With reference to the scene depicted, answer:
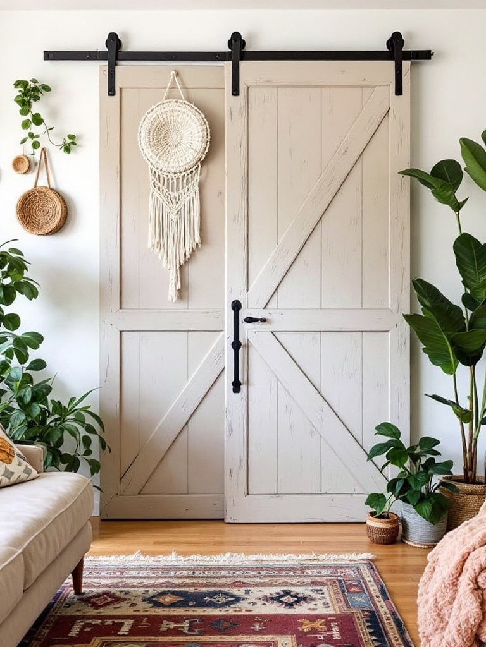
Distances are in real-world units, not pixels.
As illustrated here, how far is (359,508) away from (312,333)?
3.23 feet

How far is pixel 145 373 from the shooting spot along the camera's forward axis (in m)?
3.81

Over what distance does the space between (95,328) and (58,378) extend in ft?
1.17

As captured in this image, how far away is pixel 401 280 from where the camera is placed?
374 centimetres

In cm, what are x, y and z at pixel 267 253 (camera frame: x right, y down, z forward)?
(14, -38, 376)

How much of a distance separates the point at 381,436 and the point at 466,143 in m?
1.60

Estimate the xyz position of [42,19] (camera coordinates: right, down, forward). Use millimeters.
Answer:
(-1111, -1690, 3807)

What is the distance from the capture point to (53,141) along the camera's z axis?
3.82 meters

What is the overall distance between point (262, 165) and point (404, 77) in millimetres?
902

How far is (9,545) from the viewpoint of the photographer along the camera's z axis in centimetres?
193

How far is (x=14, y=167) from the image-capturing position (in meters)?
3.79

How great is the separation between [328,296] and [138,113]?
1455mm

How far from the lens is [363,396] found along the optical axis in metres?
3.77

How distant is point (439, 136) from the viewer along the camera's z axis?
3.80m

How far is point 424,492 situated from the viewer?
11.6ft

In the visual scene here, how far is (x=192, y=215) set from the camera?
379 cm

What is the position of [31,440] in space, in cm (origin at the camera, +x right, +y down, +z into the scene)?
(-106, 59, 345)

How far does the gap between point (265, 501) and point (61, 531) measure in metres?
1.67
